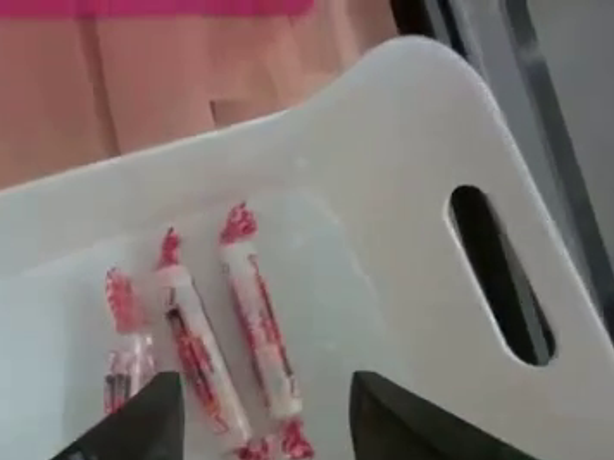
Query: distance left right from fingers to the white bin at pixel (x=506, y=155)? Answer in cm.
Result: Approximately 6.5 centimetres right.
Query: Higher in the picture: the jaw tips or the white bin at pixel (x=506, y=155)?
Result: The white bin at pixel (x=506, y=155) is higher in the picture.
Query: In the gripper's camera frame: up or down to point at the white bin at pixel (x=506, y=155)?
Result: That's a move up.
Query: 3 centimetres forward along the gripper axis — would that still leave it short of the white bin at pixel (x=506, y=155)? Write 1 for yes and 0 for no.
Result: 1
